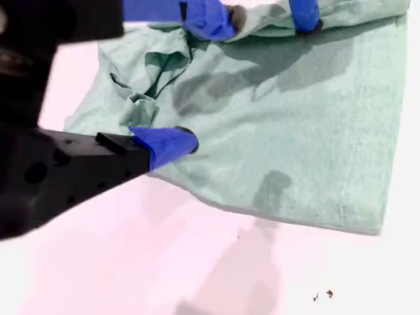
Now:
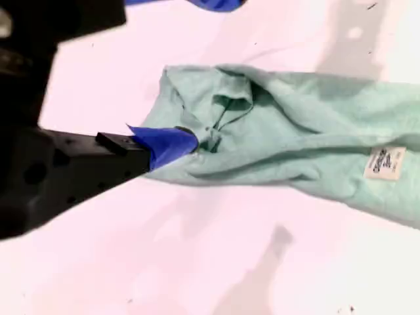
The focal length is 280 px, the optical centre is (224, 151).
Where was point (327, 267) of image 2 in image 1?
[298, 286]
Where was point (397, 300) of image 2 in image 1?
out of view
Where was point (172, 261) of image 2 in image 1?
[121, 291]
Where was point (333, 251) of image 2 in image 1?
[304, 264]
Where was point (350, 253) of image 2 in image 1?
[324, 266]
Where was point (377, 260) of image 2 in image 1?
[356, 272]
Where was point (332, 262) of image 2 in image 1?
[303, 279]
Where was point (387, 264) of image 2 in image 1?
[369, 276]
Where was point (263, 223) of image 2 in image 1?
[225, 235]
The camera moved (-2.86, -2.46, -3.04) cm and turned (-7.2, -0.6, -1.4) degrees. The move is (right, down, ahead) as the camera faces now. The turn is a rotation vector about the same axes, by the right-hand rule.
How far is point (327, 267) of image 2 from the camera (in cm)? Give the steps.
Match in image 1: (298, 286)
Lens distortion: too large to triangulate
Depth: about 18.5 cm
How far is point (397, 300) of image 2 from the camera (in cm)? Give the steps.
Match in image 1: out of view, so can't triangulate
Depth: about 16.2 cm
